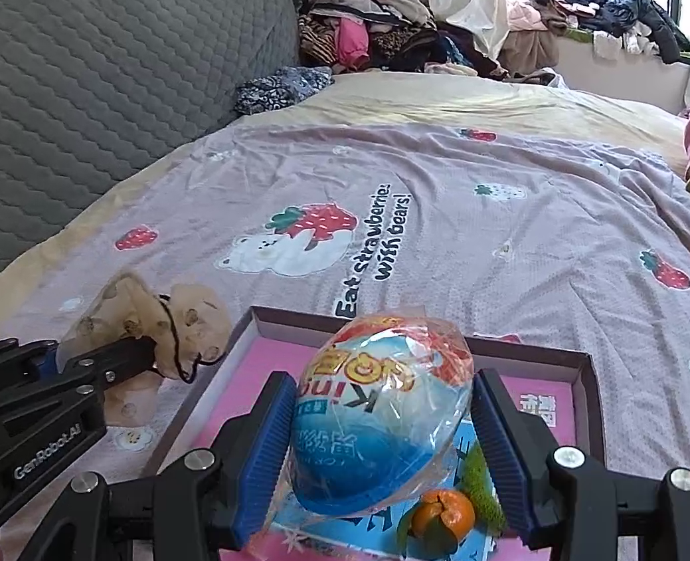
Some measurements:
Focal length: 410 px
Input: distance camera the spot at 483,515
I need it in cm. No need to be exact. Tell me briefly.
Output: The depth is 21 centimetres.
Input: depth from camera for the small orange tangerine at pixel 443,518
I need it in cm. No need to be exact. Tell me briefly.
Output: The depth is 20 centimetres.
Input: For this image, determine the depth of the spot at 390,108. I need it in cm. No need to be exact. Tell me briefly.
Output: Its depth is about 99 centimetres.
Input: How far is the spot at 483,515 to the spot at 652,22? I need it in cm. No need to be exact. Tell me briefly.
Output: My estimate is 286 centimetres.
